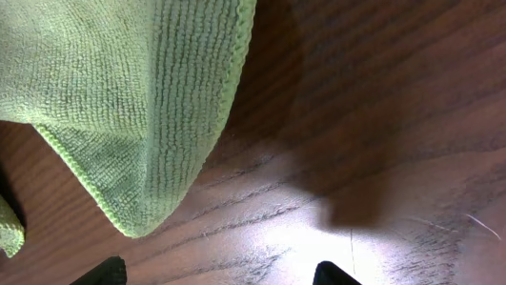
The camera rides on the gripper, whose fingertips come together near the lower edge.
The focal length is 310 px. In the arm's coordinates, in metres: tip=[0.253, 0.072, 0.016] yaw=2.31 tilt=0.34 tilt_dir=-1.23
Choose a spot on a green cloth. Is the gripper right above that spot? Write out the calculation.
Green cloth: at (112, 71)
Where the gripper would land: (242, 238)
Error right in the picture ≈ -0.045 m
Error up in the picture ≈ 0.062 m
Picture right, in the arm's axes = (cos(yaw), sin(yaw)) = (cos(2.31), sin(2.31)) = (-0.674, 0.739)
Picture up, in the arm's axes = (-sin(yaw), cos(yaw)) = (-0.739, -0.674)
Move = error right × picture right + error up × picture up = -0.045 × (-0.674, 0.739) + 0.062 × (-0.739, -0.674) = (-0.015, -0.075) m
Target = tip + move = (0.253, 0.072) + (-0.015, -0.075) = (0.238, -0.003) m
Length of the move = √((-0.015)² + (-0.075)²) = 0.076 m
Lined up (within 0.02 m)? 0.076 ≥ 0.02, so no
